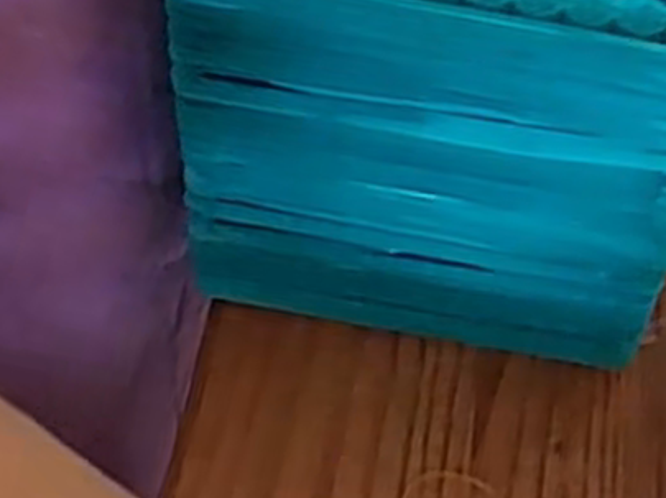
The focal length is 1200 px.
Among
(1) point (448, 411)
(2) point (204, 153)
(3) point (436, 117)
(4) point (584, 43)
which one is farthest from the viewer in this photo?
(1) point (448, 411)

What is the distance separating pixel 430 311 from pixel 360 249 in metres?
0.031

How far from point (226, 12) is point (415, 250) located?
9.4 cm

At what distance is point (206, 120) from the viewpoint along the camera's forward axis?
0.299m

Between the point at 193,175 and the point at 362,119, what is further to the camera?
the point at 193,175

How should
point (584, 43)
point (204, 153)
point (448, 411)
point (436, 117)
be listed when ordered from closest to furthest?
point (584, 43), point (436, 117), point (204, 153), point (448, 411)

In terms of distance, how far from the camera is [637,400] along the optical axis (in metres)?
0.356

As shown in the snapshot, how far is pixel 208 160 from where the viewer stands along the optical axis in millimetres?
312

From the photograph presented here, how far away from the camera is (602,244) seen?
0.303 metres

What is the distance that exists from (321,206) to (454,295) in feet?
0.159

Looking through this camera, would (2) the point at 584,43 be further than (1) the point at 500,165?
No

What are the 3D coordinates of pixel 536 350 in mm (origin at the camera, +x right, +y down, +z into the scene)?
(59, 29, 351)

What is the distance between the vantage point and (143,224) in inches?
14.52

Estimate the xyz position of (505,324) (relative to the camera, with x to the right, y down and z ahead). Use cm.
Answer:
(4.9, 2.1, 34.2)

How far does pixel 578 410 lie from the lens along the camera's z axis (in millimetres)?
351

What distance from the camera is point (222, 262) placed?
13.69 inches

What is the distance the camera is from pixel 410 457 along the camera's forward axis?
0.340 m

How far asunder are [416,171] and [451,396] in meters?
0.083

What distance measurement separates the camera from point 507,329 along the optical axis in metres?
0.345

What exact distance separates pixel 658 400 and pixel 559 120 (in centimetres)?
12.2

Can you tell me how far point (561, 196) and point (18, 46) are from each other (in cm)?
13.9

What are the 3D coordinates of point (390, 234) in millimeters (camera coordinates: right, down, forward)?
(15, -4, 321)
